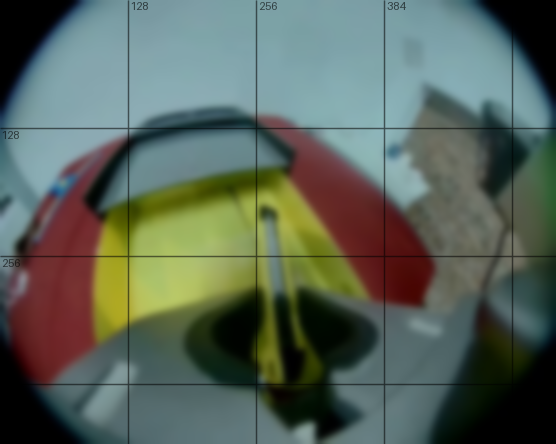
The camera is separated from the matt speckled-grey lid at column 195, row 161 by 13.3 cm.
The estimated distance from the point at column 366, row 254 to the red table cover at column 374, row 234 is 5.4 cm.
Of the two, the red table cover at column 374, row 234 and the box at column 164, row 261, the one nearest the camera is the box.
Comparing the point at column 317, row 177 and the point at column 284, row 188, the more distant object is the point at column 317, row 177.
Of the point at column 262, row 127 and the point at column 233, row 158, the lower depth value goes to the point at column 233, row 158.
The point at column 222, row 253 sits 13.0 cm from the camera.
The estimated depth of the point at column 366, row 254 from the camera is 16.9 cm.
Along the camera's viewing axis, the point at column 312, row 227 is 14.3 cm out.
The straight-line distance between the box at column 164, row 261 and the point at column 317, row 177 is 28.6 cm.
